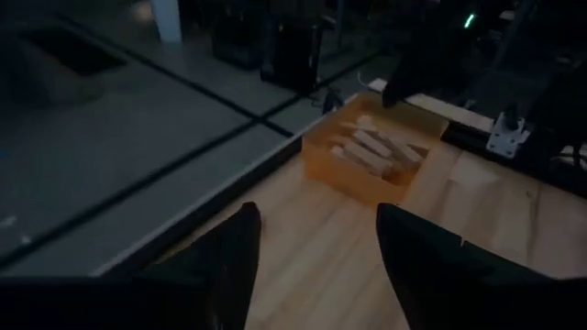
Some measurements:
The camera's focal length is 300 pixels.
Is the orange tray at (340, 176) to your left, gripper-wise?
no
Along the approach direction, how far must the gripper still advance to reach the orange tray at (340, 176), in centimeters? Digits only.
34.6
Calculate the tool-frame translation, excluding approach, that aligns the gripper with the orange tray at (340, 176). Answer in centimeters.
right: 6.1, down: 12.0
